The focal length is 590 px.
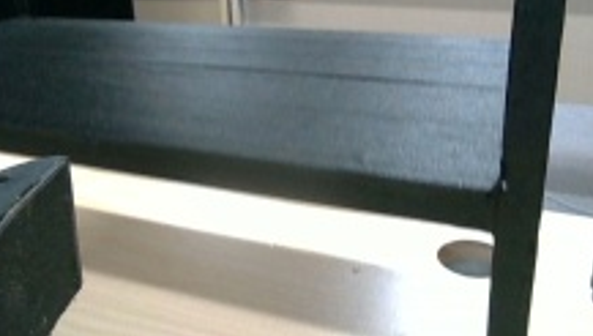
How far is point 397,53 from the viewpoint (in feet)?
0.95

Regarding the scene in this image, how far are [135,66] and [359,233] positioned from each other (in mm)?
226

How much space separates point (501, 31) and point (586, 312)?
1.15 metres

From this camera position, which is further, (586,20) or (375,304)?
(586,20)

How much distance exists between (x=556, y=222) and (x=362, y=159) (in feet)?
1.07

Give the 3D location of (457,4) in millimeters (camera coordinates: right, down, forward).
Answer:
(380, -388, 1399)

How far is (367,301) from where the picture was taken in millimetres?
378

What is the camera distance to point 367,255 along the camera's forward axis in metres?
0.42

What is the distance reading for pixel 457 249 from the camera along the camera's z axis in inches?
16.83

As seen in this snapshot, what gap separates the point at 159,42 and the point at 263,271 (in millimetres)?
170

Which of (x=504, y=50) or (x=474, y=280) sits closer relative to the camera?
(x=504, y=50)

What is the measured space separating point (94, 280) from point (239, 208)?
12.9cm

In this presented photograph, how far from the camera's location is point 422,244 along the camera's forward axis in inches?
17.12

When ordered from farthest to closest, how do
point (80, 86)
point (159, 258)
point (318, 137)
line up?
point (159, 258) > point (80, 86) > point (318, 137)

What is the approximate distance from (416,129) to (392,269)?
0.22 m

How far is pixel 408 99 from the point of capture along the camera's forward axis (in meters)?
0.23

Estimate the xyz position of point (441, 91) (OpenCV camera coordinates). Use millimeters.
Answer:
(58, -31, 239)

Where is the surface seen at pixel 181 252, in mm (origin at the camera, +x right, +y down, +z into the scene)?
(-83, 61, 429)

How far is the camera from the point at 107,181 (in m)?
0.53

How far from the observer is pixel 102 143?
20.9cm

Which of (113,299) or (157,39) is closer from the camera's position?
(157,39)

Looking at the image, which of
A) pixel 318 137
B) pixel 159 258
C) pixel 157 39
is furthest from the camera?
pixel 159 258

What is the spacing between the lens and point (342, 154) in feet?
0.62
